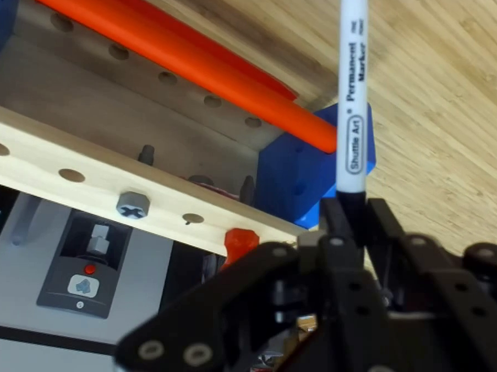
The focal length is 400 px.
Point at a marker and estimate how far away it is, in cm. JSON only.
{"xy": [350, 169], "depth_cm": 16.8}
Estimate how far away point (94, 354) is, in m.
0.651
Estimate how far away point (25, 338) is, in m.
0.592
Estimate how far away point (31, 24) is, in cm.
27.8
